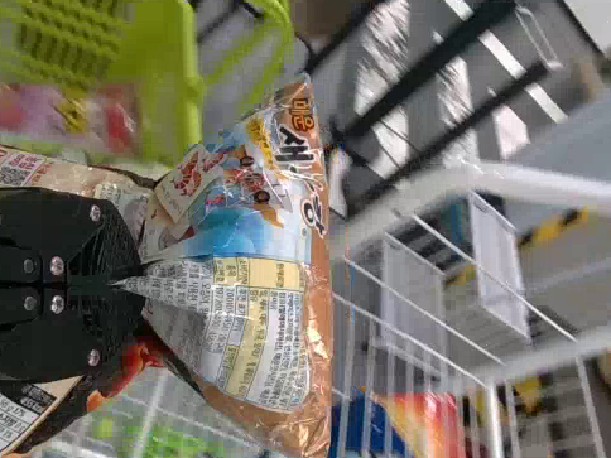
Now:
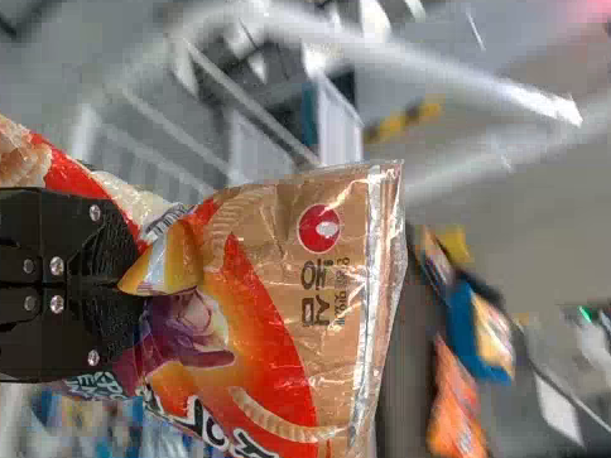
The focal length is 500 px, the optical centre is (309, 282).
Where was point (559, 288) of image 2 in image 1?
out of view
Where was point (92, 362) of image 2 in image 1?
on the gripper
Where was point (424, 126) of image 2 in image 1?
[588, 229]
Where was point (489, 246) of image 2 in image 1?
out of view
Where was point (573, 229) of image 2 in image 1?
out of view
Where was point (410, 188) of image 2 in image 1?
out of view
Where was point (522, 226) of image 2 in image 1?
out of view
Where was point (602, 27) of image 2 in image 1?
out of view
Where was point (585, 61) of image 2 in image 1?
out of view
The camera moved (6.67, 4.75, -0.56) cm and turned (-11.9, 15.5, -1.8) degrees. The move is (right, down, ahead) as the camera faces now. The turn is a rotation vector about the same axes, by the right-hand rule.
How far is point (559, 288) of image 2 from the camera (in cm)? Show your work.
Match in image 1: out of view, so can't triangulate
Depth by eye ≈ 185.9 cm
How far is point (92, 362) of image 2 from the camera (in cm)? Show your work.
Match in image 1: it moves with the camera, so can't triangulate
Depth by eye ≈ 14.4 cm
